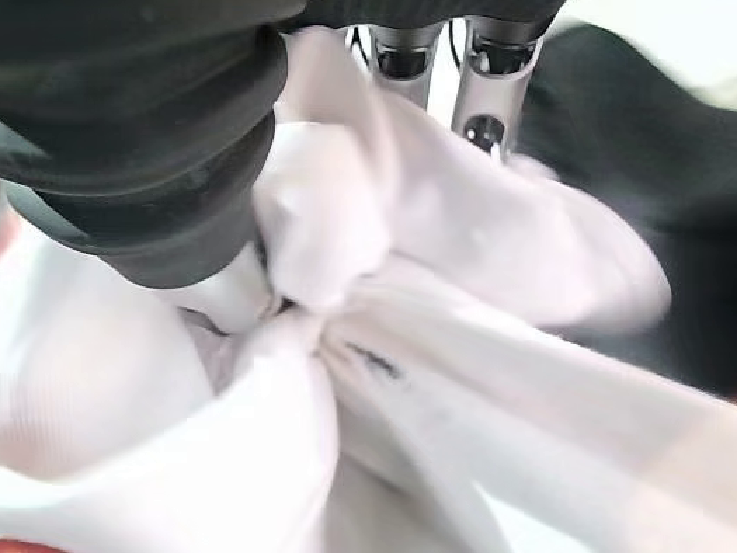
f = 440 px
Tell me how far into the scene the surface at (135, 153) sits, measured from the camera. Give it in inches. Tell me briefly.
The surface at (135, 153) is at a depth of 2 in.
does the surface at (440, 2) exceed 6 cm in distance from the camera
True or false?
true
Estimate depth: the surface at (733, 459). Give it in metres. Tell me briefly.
The camera is separated from the surface at (733, 459) by 0.11 m.
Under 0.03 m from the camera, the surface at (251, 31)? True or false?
false
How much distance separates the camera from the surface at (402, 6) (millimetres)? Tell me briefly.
The surface at (402, 6) lies at roughly 93 mm from the camera.
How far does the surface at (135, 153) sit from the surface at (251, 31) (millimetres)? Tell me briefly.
distance from the surface at (251, 31) to the surface at (135, 153) is roughly 23 mm
